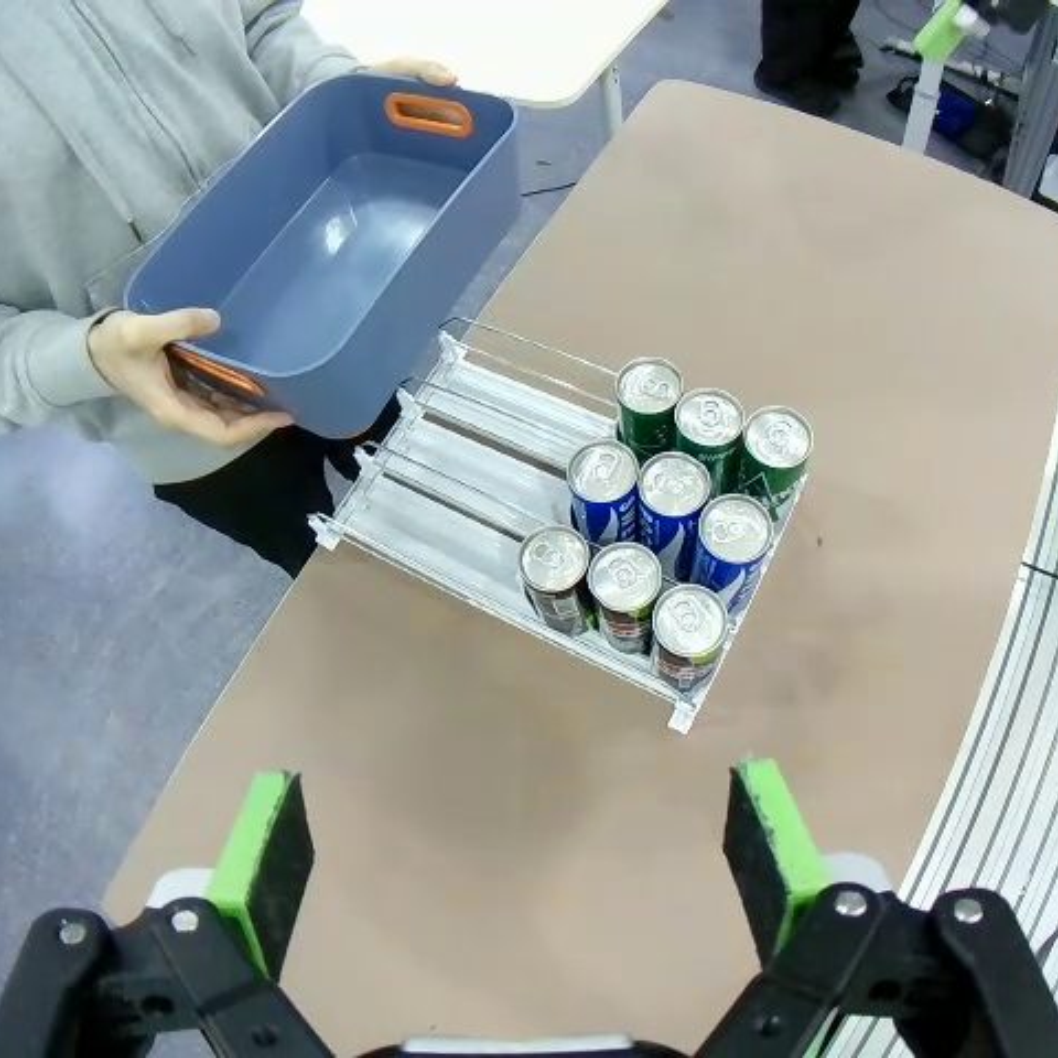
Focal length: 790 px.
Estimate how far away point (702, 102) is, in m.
0.91
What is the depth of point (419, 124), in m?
0.57
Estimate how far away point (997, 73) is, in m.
2.03
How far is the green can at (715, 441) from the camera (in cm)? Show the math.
Actual size ≈ 4.8 cm
Endpoints: (675, 441), (739, 441)
Size in the image = 739 − 675 = 64 px
Depth = focal length × actual size / size in the image = 790 × 4.8 / 64 = 59.2 cm
